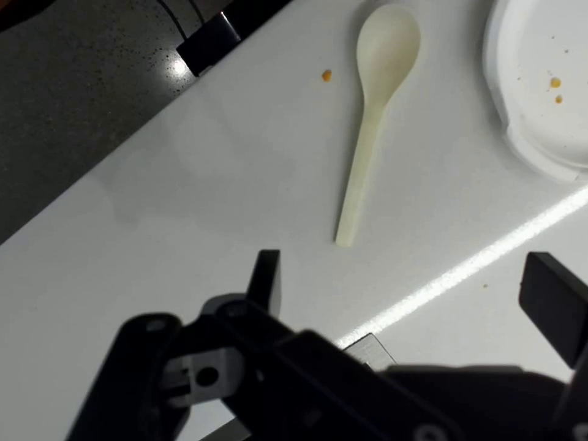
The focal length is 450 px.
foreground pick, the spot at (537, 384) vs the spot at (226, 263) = spot at (537, 384)
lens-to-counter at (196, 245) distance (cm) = 30
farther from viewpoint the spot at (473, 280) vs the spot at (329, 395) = spot at (473, 280)
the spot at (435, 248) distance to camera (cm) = 29
